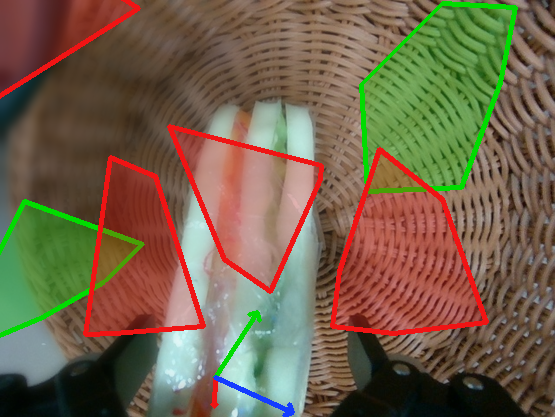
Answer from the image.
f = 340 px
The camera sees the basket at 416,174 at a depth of 170 mm.
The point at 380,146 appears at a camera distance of 170 mm.
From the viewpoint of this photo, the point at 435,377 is 187 mm away.
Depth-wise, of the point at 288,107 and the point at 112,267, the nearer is the point at 288,107.
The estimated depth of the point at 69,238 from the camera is 192 mm.
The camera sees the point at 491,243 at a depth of 172 mm.
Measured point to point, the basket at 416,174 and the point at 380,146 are 23 mm apart.
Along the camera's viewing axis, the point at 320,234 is 183 mm out.
